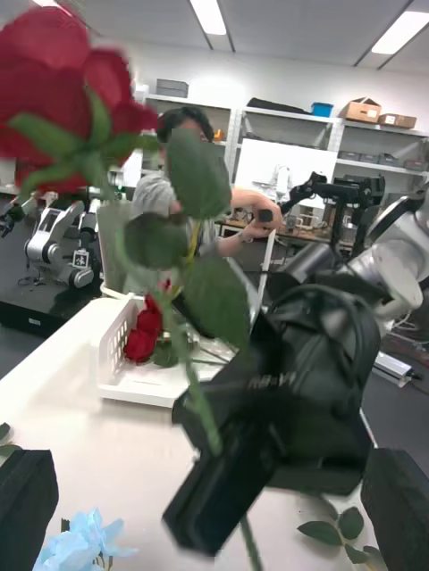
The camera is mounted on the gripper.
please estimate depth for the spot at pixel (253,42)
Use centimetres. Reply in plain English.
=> The distance between the lens and the spot at pixel (253,42) is 473.4 cm.
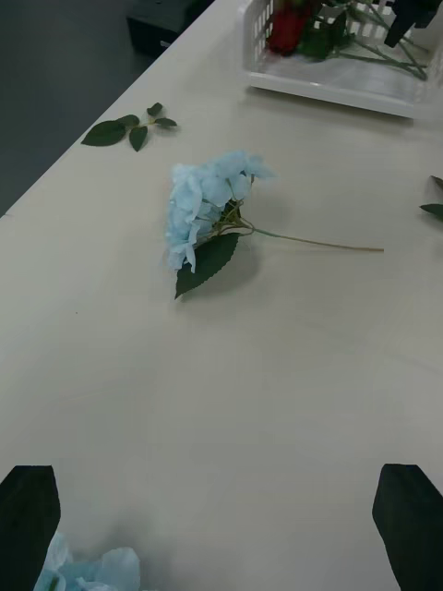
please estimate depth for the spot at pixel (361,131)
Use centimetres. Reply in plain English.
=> The distance between the lens and the spot at pixel (361,131) is 60.9 cm.
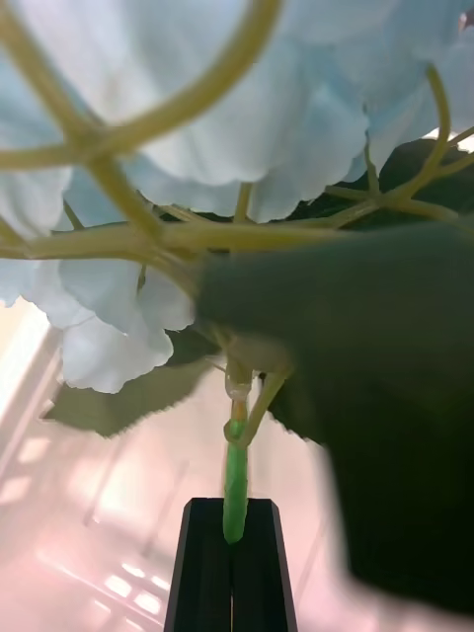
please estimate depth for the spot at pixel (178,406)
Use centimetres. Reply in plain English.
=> The distance between the lens and the spot at pixel (178,406) is 29.7 cm.
